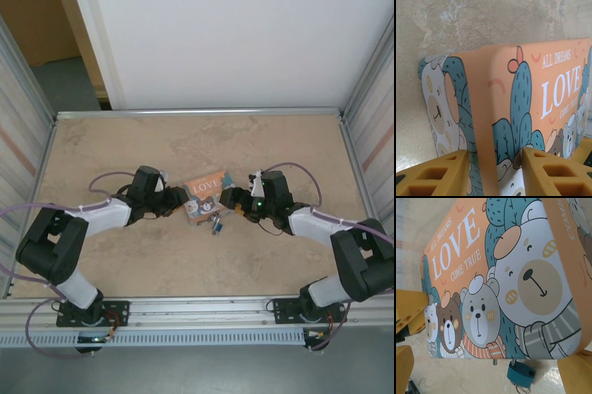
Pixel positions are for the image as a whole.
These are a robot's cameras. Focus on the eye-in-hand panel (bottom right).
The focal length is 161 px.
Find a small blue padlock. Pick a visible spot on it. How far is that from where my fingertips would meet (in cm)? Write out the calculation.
Where the fingertips would meet: at (485, 352), depth ≈ 9.4 cm
Small blue padlock: at (521, 373), depth ≈ 14.5 cm
Forward = object depth - fingertip depth = 14.5 - 9.4 = 5.1 cm
Right of the fingertips ≈ 3.3 cm
Down from the fingertips ≈ 3.8 cm
Straight-line distance = √(forward² + right² + down²) = √(5.1² + 3.3² + 3.8²) = 7.2 cm
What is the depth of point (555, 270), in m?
0.066
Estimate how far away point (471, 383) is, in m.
0.247
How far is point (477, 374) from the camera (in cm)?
23.5
